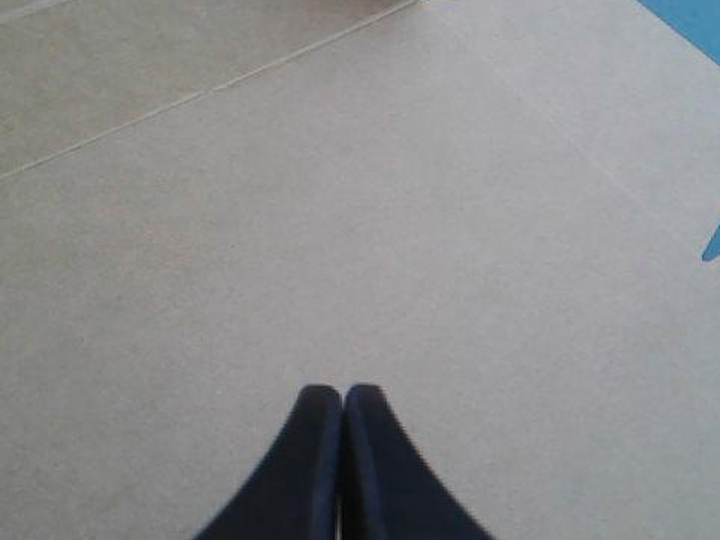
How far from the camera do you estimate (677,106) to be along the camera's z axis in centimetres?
33.7

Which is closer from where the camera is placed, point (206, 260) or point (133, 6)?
point (206, 260)

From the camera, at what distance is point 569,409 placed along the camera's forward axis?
0.257 metres

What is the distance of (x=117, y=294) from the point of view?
26.6cm

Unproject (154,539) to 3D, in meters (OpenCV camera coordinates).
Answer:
(-0.062, 0.081, 0.224)

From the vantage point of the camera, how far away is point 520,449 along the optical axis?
248 millimetres

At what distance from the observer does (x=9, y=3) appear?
1.122 feet

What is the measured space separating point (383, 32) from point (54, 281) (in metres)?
0.189

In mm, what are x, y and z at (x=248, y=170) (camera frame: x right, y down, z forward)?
(-46, -41, 300)

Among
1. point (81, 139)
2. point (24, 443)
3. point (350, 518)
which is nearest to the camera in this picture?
point (350, 518)

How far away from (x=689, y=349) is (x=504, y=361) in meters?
0.068

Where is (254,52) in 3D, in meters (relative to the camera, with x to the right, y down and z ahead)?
(-0.049, -0.100, 0.336)

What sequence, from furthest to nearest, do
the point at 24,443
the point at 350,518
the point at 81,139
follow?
the point at 81,139 > the point at 24,443 > the point at 350,518

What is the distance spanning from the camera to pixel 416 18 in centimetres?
35.6

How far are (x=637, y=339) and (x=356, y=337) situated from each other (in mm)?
102

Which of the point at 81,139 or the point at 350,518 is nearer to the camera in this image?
the point at 350,518

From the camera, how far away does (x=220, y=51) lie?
0.334 metres

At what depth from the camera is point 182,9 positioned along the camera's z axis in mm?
348

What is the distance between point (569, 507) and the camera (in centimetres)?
24.0

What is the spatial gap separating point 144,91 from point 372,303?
143mm

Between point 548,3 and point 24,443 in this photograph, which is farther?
point 548,3

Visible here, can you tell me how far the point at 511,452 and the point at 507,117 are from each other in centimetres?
15.0

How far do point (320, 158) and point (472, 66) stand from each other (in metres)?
0.091
